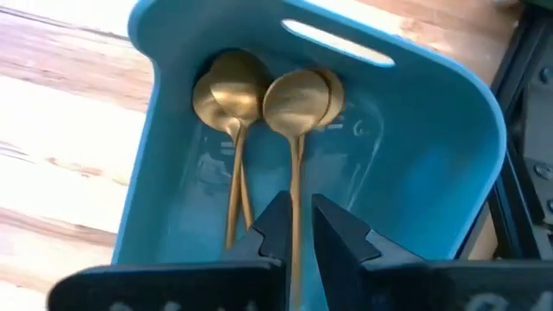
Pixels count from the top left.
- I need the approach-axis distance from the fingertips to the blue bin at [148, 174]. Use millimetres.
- Something like 35 millimetres.
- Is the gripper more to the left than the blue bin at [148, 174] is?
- No.
